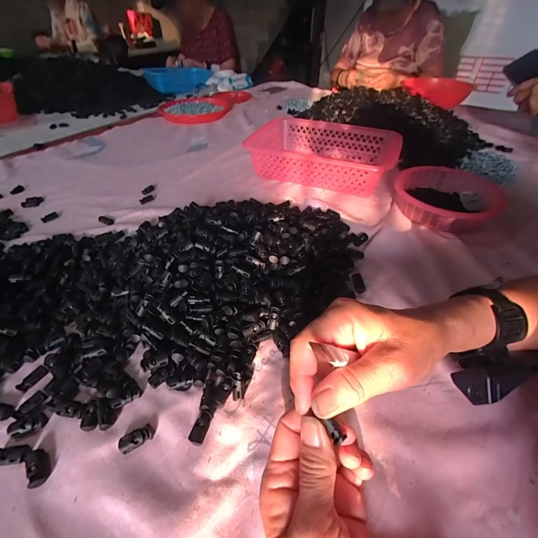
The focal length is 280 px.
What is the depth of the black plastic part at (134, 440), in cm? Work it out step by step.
Edges: (118, 449), (153, 428)
True span ≈ 3.6 cm
Apparent span = √((153 − 118)² + (449 − 428)²) = 41 px
Distance from the camera = focal length × true span ÷ apparent span = 280 × 3.6 ÷ 41 = 24.6 cm
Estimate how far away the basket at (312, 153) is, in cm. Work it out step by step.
Edges: (243, 141), (395, 166)
True span ≈ 35.0 cm
Apparent span = √((395 − 243)² + (166 − 141)²) = 154 px
Distance from the camera = focal length × true span ÷ apparent span = 280 × 35.0 ÷ 154 = 63.6 cm
